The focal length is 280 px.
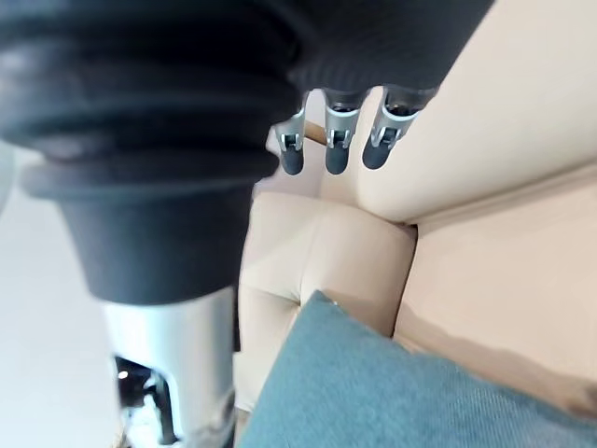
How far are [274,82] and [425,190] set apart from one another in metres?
0.416

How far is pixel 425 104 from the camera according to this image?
0.338ft

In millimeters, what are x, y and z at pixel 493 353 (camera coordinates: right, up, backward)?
(193, -113, -265)

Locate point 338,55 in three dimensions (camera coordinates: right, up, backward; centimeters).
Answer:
(1.1, 4.1, -6.4)

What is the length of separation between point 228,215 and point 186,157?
16mm

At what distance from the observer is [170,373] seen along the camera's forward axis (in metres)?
0.066

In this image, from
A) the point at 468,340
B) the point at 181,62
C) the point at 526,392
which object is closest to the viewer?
the point at 181,62

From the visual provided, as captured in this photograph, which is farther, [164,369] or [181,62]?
[164,369]

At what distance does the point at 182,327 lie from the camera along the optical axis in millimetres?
64

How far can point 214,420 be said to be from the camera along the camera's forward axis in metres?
0.073

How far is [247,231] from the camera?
0.074 metres

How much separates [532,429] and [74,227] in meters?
0.259

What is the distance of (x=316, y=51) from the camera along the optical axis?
0.062 m

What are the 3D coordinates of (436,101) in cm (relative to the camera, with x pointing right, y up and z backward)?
(17.3, 15.9, -33.3)

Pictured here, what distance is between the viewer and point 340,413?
0.848ft

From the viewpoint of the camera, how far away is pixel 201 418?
0.071m

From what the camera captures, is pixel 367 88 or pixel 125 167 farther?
pixel 367 88

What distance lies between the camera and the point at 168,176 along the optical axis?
1.93 inches

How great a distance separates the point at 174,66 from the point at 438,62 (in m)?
0.066

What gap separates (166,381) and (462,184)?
0.400 m

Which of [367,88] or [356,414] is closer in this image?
[367,88]

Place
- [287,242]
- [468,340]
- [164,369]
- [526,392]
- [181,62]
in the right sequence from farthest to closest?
[287,242] > [468,340] > [526,392] > [164,369] > [181,62]
